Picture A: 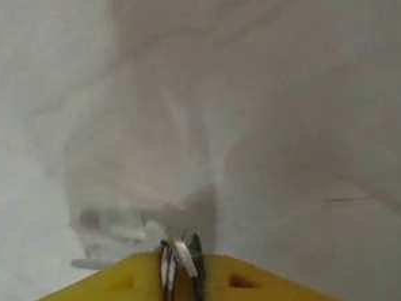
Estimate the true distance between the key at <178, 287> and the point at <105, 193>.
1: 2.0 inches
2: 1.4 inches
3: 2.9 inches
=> 2
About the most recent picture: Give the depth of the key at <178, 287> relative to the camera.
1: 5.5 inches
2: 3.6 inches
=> 2
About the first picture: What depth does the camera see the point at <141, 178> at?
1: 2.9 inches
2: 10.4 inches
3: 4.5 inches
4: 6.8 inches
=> 3
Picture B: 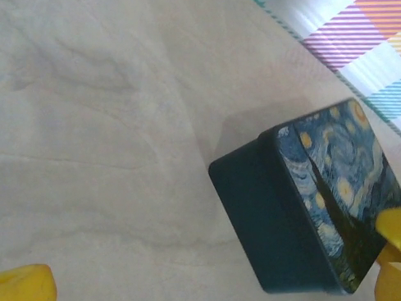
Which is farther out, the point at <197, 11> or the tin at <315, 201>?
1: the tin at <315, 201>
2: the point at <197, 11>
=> 2
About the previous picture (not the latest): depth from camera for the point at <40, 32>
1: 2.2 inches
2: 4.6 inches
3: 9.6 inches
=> 2
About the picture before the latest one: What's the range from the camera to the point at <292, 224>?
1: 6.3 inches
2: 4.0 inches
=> 2
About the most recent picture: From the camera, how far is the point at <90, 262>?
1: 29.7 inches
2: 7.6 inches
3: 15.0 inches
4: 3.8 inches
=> 2
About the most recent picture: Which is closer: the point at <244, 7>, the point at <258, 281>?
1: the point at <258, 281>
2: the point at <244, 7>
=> 1
